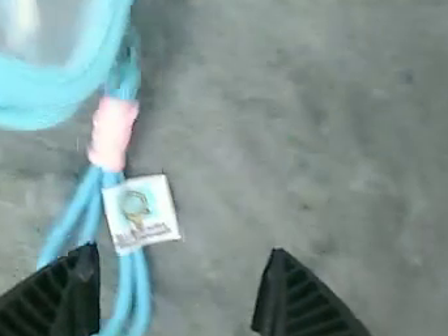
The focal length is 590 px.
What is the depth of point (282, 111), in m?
0.249
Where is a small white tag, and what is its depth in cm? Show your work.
Position in the image: (139, 208)
Edge pixels: (107, 222), (173, 204)
Size in pixels = √((173 - 107)² + (222 - 204)²) = 68 px
Physical size ≈ 2.9 cm
Depth = focal length · physical size / size in pixels = 590 · 2.9 / 68 = 25.2 cm
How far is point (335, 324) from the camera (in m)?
0.106
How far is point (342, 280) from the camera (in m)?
0.262
